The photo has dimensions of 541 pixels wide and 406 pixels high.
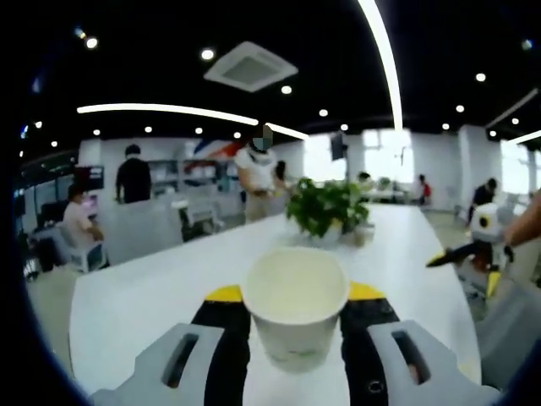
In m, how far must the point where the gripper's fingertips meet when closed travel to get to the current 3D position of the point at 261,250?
0.68

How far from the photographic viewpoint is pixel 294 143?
629.8 centimetres

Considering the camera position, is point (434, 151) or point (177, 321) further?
point (434, 151)

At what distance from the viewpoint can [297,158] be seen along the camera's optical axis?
247.95 inches

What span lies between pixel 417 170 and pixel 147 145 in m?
7.66

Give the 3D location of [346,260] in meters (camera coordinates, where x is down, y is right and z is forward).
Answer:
(0.198, 0.217, 0.636)

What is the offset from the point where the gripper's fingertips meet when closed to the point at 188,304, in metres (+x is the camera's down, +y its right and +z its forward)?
(0.212, -0.268, 0.259)

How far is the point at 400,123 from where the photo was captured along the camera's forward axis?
146.98 inches

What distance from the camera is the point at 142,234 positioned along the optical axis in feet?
2.21

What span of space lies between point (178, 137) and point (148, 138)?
982mm

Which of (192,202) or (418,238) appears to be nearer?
(418,238)

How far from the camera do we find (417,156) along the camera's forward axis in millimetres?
4223

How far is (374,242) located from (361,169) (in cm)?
506.1

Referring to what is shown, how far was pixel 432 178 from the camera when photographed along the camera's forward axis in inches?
157.97

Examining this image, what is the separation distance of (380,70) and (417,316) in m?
3.49

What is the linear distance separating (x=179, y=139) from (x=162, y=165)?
93.7 centimetres

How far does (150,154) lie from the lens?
3612mm

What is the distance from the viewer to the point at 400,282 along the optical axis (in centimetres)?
44.5

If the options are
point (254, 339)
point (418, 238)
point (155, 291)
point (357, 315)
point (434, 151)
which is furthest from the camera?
point (434, 151)

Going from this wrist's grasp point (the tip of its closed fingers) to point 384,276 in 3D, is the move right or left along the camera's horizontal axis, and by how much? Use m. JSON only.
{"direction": "right", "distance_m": 0.312}

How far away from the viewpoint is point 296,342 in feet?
0.26

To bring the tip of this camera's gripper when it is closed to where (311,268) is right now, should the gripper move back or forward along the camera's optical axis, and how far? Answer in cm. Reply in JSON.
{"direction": "back", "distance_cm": 1.8}

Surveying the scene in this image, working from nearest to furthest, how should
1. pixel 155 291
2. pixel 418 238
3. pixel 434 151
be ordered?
pixel 155 291 → pixel 418 238 → pixel 434 151

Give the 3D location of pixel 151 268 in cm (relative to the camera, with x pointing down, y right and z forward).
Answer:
(24.4, -55.5, 54.5)

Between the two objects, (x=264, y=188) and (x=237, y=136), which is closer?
(x=264, y=188)

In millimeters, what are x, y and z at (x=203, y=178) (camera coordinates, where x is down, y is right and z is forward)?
(-910, -2576, 4969)

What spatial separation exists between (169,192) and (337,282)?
17.027 feet
